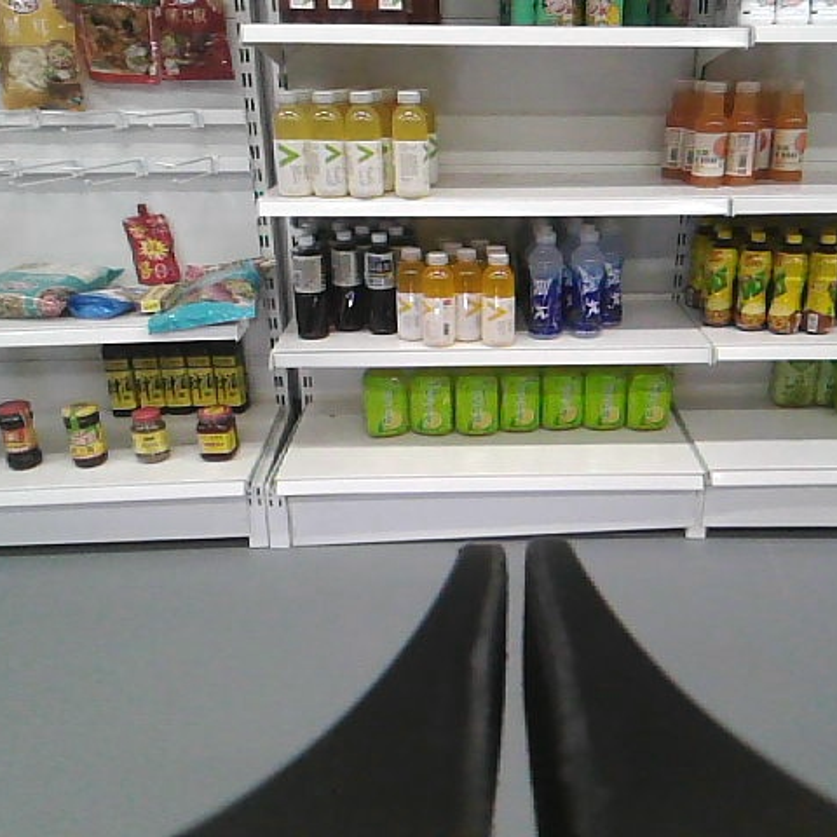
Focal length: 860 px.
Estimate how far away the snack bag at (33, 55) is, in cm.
172.0
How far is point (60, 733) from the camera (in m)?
1.35
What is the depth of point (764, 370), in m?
2.04
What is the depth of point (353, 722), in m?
0.07
